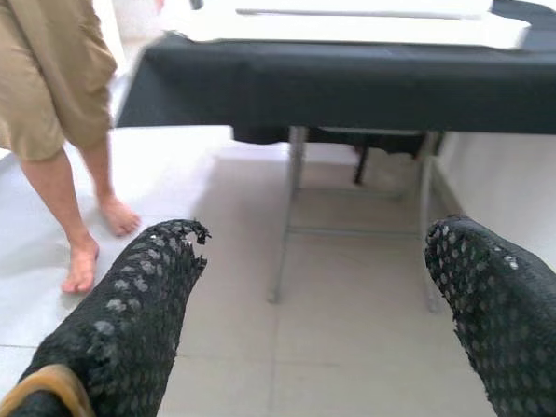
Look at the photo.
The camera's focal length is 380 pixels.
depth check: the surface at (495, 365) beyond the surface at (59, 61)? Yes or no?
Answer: no
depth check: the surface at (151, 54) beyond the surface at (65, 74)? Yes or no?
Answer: no
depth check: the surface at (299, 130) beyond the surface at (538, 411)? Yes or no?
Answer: yes
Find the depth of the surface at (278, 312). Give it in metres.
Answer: 0.978m
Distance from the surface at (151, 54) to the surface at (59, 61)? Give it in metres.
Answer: 0.494m
